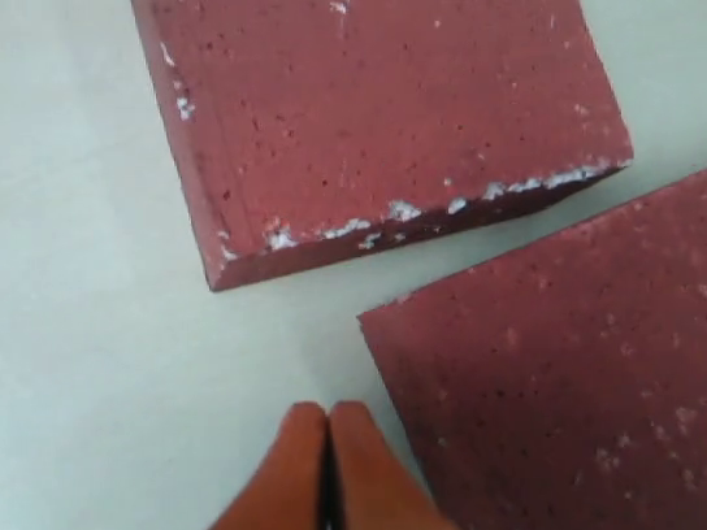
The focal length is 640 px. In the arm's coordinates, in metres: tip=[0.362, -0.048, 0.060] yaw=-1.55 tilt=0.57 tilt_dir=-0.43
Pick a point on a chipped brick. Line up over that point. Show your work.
Chipped brick: at (387, 117)
Spot straight below the gripper: (257, 423)
Gap right in the image ~ 0.026 m
Gap up in the image ~ 0.081 m
Image right, in the arm's axes = (cos(yaw), sin(yaw)) = (cos(-1.55), sin(-1.55)) = (0.021, -1.000)
Image up, in the arm's axes = (-sin(yaw), cos(yaw)) = (1.000, 0.021)
Move = gap right * image right + gap up * image up = 0.026 * (0.021, -1.000) + 0.081 * (1.000, 0.021) = (0.082, -0.024) m
Goal = tip + move = (0.362, -0.048) + (0.082, -0.024) = (0.444, -0.072) m
Length of the move = sqrt(0.082**2 + (-0.024)**2) = 0.085 m
Lined up before moving (within 0.02 m)? 0.085 >= 0.02, so no
